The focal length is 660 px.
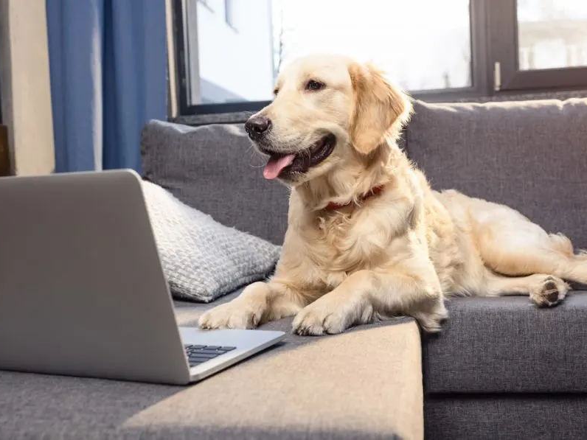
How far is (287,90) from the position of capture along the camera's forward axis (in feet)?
5.60

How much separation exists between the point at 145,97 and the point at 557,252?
1908 millimetres

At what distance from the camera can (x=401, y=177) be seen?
170 centimetres

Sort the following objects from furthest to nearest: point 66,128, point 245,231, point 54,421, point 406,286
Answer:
point 66,128 → point 245,231 → point 406,286 → point 54,421

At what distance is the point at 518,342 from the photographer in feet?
5.01

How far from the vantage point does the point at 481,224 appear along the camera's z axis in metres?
2.06

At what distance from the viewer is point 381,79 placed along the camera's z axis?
171cm

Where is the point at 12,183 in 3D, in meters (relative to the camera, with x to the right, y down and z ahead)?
(-0.35, -0.05, 0.83)

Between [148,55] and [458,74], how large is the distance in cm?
146

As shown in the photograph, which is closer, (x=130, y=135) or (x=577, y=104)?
(x=577, y=104)

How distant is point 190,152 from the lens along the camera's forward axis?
236 centimetres

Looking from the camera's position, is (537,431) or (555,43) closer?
(537,431)

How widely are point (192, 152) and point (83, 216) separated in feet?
5.14

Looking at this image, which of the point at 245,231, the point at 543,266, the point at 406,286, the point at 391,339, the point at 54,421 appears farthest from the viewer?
the point at 245,231

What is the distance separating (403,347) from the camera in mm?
1155

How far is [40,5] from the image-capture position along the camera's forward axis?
311 cm

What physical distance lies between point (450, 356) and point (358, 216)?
15.5 inches

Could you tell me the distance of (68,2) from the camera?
2977mm

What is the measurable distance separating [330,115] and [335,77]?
0.35ft

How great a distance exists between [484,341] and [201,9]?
8.30 ft

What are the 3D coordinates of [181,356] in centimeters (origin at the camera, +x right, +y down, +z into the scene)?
(-15, 18, 87)

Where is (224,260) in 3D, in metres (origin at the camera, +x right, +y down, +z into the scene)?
(-0.20, 0.12, 1.89)

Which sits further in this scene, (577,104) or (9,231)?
(577,104)
